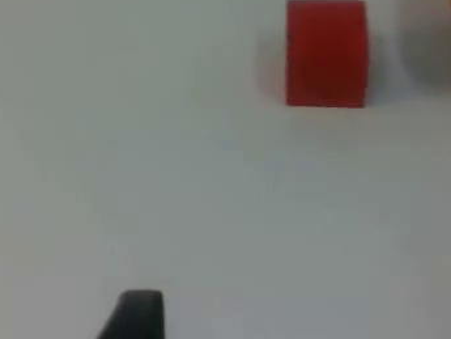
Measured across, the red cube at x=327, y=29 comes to 2 inches.
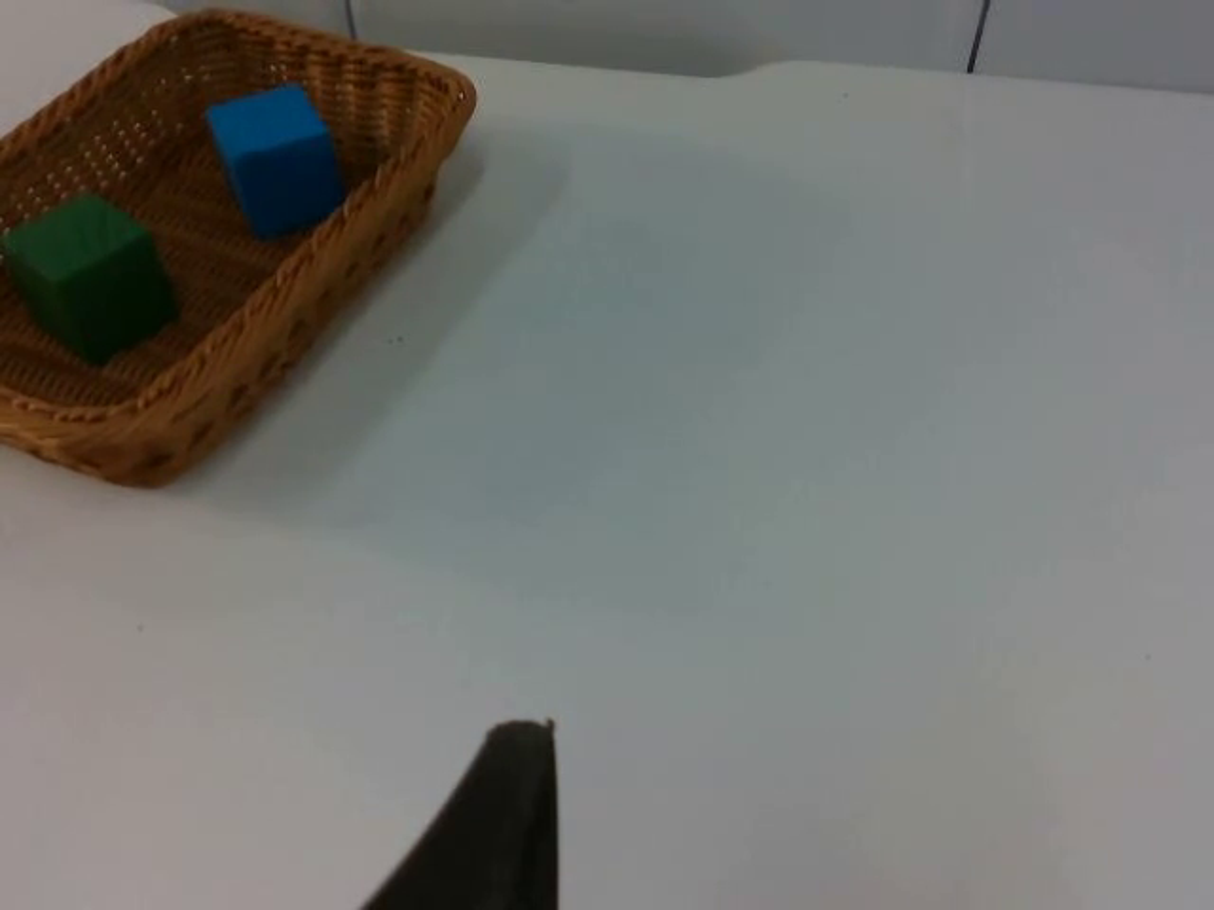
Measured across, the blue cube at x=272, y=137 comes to 2 inches.
